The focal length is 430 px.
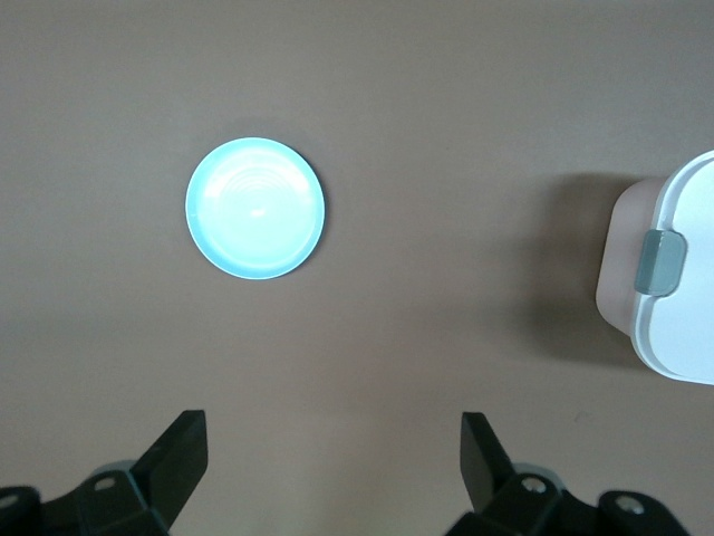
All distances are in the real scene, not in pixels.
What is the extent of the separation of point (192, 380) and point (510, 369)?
457 mm

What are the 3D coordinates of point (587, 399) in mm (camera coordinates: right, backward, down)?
(322, -608, 179)

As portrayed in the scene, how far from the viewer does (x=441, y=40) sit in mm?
541

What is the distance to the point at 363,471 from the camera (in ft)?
2.100

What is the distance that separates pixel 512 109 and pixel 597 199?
162 mm

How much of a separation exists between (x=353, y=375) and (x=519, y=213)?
12.53 inches

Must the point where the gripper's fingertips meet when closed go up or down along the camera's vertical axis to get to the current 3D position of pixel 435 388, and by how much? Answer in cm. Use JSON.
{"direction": "down", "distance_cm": 10.2}

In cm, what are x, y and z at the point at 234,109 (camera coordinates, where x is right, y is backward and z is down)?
(-16.5, -56.4, -21.3)

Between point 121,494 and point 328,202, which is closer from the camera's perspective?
point 121,494

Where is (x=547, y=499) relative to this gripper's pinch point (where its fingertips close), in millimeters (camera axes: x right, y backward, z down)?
(53, 66, -10)

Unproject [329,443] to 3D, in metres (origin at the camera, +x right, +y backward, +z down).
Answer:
(-0.045, -0.635, 0.252)

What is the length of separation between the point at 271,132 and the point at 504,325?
16.08 inches

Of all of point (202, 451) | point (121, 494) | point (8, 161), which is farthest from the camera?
point (8, 161)

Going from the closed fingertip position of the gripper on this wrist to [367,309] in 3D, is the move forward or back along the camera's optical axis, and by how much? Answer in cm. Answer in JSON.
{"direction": "forward", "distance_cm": 43.6}

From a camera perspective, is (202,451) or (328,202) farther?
(328,202)

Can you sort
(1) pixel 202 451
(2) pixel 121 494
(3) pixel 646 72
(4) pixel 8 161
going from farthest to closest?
(4) pixel 8 161 → (3) pixel 646 72 → (1) pixel 202 451 → (2) pixel 121 494

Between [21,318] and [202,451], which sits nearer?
[202,451]

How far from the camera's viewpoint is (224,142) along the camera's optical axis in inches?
22.51

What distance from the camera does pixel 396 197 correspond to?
0.574 m

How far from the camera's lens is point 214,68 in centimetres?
55.7

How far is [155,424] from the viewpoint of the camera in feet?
2.105

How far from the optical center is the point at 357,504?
649 mm

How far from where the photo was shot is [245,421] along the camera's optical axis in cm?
63.5

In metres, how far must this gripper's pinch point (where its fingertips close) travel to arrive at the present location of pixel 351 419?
0.487

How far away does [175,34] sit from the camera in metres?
0.552

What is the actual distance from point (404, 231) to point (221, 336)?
11.71 inches

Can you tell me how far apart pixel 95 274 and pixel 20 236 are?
0.381ft
